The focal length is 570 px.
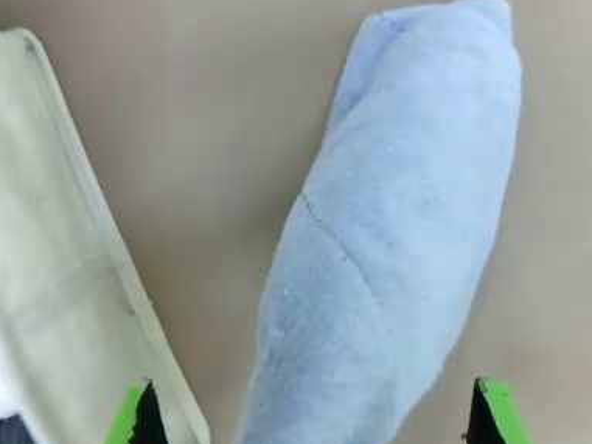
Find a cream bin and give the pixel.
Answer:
[28, 249]

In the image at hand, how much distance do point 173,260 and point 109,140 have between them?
0.076 m

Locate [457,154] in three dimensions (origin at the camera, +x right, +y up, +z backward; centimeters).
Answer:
(6.2, 2.6, -21.1)

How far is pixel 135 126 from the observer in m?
0.300

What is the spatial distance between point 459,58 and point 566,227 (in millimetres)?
112

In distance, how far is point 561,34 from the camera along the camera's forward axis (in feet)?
0.836

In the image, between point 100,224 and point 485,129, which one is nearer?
point 485,129

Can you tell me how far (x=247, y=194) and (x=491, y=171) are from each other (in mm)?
130

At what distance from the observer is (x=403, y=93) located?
216 mm

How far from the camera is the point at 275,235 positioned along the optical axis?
29.7 cm

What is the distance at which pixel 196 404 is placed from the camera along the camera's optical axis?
319 millimetres

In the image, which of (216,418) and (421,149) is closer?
(421,149)

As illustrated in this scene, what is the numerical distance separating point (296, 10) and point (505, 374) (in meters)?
0.223

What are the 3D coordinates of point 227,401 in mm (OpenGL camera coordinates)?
(-40, -105, -319)

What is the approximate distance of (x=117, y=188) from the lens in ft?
1.004

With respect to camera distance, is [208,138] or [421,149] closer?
[421,149]

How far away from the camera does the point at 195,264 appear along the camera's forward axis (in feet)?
1.007

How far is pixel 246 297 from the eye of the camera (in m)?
0.306
